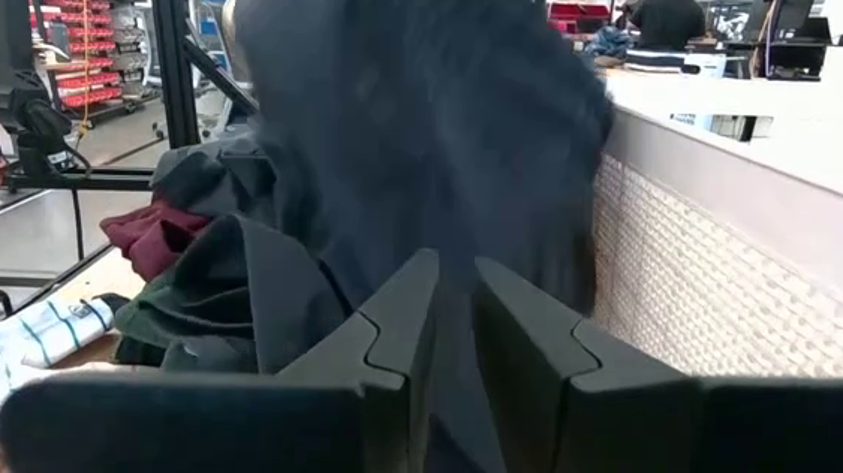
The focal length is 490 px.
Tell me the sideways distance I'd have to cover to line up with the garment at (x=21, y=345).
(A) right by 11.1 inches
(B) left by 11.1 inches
B
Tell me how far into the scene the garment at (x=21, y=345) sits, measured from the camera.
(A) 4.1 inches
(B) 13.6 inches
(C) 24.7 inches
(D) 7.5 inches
B
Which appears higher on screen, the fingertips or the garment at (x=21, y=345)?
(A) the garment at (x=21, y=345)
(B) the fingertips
B
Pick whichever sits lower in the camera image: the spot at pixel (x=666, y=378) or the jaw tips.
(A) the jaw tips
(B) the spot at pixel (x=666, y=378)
B
